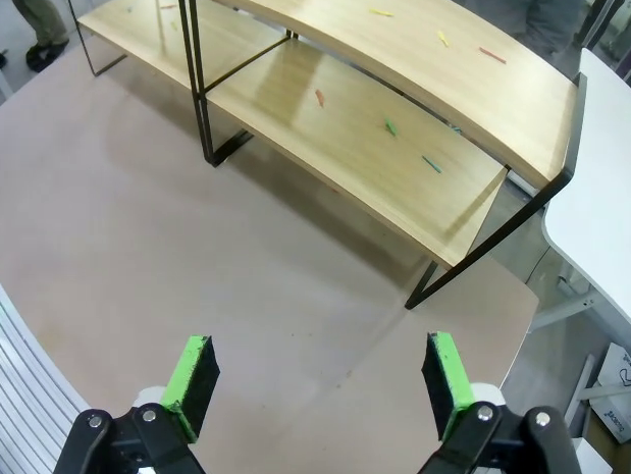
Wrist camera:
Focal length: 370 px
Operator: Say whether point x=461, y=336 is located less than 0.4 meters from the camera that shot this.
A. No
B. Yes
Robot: A
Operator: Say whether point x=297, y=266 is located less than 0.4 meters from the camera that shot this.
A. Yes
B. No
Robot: B
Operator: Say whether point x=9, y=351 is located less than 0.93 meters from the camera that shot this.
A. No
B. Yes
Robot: B
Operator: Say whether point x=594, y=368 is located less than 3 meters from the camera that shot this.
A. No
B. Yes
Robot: B
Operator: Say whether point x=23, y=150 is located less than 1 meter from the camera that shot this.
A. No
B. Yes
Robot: B
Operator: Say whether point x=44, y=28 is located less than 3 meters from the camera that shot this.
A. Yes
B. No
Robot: A
